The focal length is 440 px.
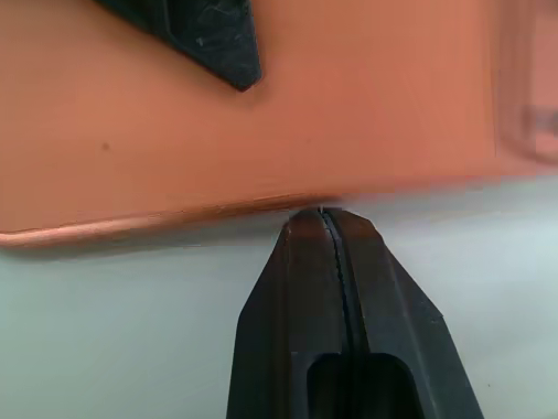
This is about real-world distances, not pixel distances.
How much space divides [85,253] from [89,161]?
0.063 ft

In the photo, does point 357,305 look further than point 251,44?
No

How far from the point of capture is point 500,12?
0.109m

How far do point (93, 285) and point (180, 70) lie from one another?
0.158 ft

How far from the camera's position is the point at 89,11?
3.38 inches

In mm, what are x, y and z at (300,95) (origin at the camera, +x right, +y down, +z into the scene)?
(5, -25, 95)

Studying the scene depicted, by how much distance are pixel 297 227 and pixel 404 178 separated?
3.5 centimetres

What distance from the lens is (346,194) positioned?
0.098m

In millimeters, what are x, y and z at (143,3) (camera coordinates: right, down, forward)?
(-27, -40, 84)

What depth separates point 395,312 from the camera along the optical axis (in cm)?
6.3

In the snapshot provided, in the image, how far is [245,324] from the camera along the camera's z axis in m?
0.065

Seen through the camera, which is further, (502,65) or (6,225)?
(502,65)

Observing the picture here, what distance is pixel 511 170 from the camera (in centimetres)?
10.7

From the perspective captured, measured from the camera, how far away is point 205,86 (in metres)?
0.089

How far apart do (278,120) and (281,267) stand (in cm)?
3.6

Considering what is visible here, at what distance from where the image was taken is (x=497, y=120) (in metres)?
0.107

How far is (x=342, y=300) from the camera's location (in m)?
0.066

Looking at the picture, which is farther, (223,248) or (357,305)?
(223,248)

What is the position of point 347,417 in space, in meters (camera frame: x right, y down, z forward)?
(0.010, 0.030, 0.064)

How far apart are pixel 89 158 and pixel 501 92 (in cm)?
9.8
